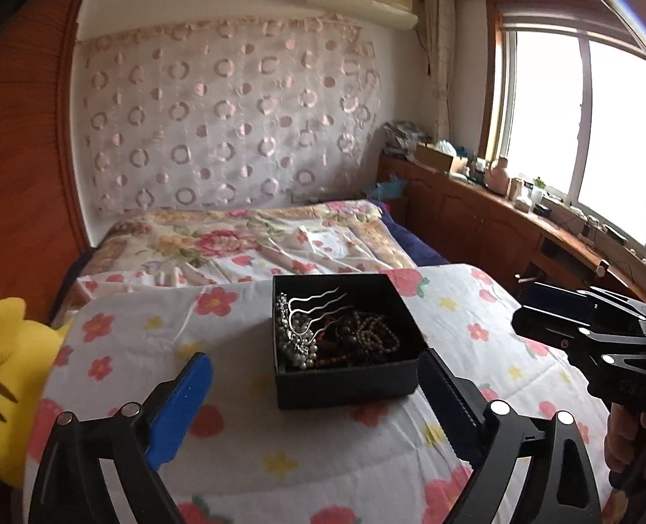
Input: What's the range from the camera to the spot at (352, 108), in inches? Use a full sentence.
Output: The range from the camera to the spot at (352, 108) is 72.0 inches.
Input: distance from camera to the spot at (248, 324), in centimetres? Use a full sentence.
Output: Measured from the camera, the spot at (248, 324) is 28.7 centimetres away.
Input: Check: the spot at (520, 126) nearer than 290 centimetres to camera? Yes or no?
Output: yes
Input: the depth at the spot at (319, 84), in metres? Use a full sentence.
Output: Measured from the camera, the spot at (319, 84) is 1.664 metres away.
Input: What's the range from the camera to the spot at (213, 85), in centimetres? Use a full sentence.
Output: Seen from the camera, the spot at (213, 85) lies at a depth of 143.2 centimetres.
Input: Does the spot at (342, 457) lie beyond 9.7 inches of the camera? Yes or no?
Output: no
